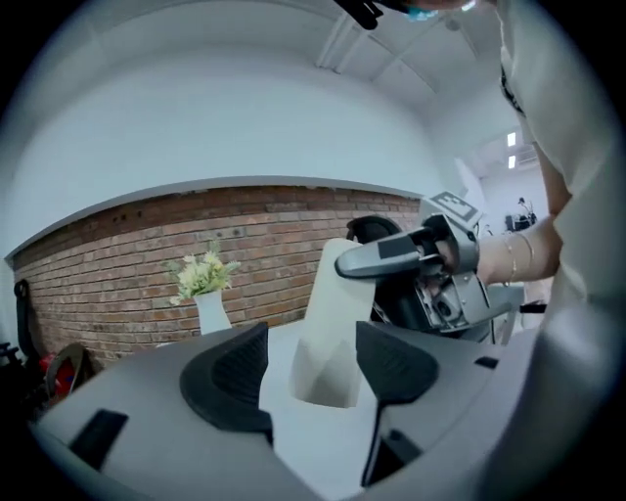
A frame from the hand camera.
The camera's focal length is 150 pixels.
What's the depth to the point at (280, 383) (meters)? 0.279 m
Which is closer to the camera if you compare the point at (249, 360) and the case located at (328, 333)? The point at (249, 360)
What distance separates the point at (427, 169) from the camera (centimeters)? 128.8 cm
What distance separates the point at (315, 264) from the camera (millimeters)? 832 mm
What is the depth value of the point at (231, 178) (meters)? 0.583 m
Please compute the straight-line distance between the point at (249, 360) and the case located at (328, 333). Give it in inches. 3.5 in
